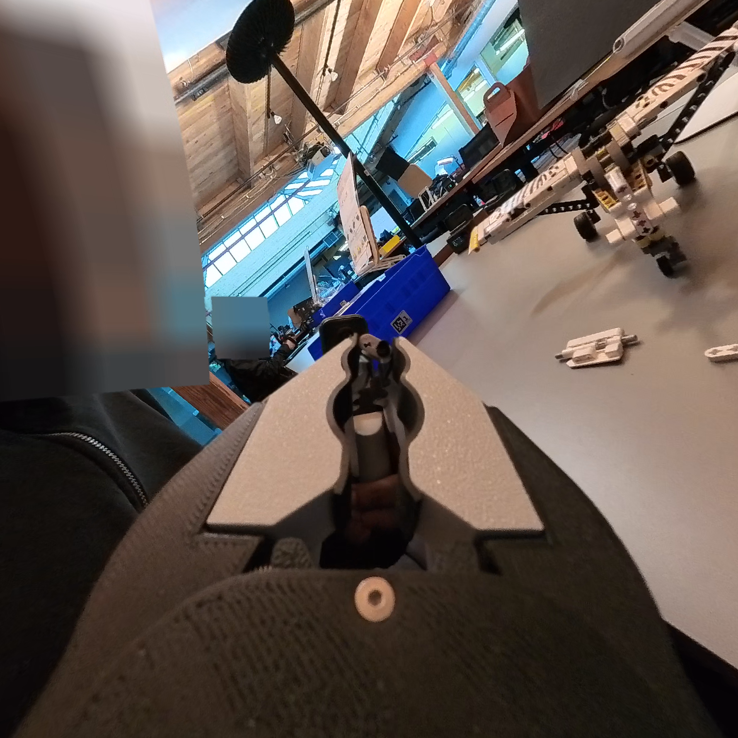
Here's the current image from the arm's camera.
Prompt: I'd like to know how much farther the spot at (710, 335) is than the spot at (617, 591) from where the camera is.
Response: 0.132m

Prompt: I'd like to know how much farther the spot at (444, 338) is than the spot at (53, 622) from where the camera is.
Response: 0.345m

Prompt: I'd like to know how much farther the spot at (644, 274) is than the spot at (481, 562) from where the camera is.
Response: 0.209m

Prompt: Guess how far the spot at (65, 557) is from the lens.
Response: 0.165m

